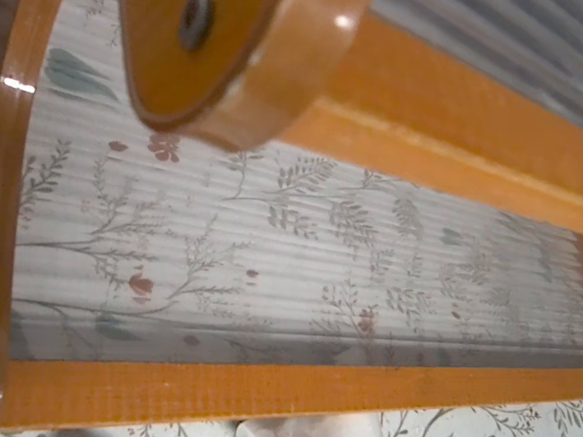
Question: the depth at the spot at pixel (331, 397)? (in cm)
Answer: The spot at pixel (331, 397) sits about 24.6 cm away.

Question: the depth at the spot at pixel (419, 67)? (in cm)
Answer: The spot at pixel (419, 67) sits about 8.8 cm away.

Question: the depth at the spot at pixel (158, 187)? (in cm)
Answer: The spot at pixel (158, 187) sits about 23.5 cm away.

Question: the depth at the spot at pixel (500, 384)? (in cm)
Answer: The spot at pixel (500, 384) sits about 33.7 cm away.

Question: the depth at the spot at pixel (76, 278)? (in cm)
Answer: The spot at pixel (76, 278) sits about 20.3 cm away.

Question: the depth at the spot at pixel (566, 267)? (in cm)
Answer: The spot at pixel (566, 267) sits about 47.8 cm away.

